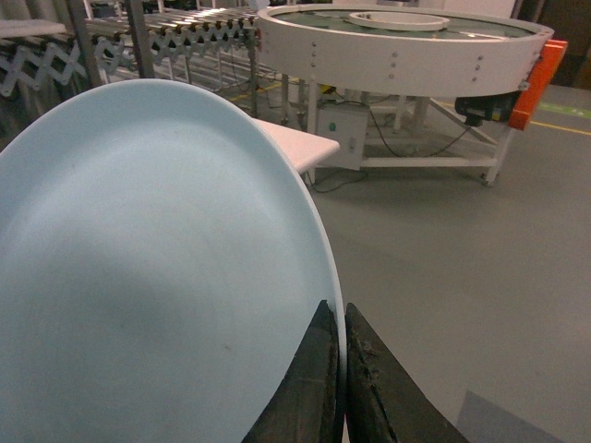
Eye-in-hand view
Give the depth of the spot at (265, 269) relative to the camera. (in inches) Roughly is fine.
5 in
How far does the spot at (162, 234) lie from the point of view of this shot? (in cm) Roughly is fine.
13 cm
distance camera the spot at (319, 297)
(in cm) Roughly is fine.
11 cm
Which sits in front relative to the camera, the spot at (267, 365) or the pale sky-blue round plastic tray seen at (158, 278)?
The spot at (267, 365)
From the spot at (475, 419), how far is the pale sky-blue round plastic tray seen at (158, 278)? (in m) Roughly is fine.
1.26 m
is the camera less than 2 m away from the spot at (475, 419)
Yes
